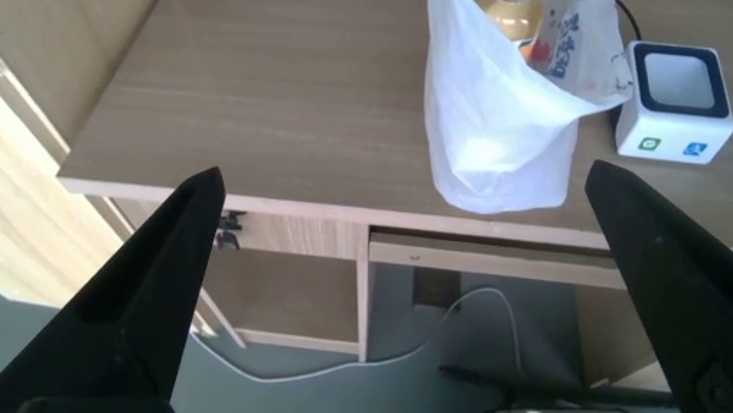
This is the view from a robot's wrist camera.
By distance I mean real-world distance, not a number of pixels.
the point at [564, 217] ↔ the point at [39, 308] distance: 47.5 in
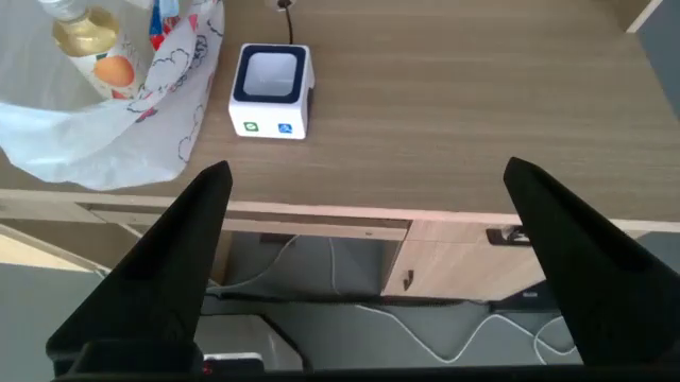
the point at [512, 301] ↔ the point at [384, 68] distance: 34.0 in
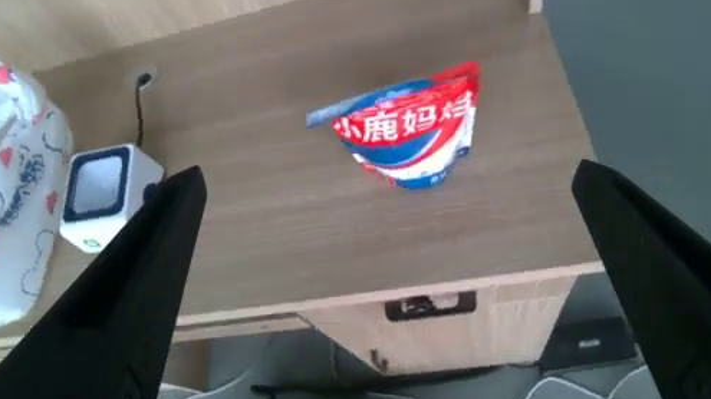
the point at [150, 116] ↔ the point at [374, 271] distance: 15.8 in
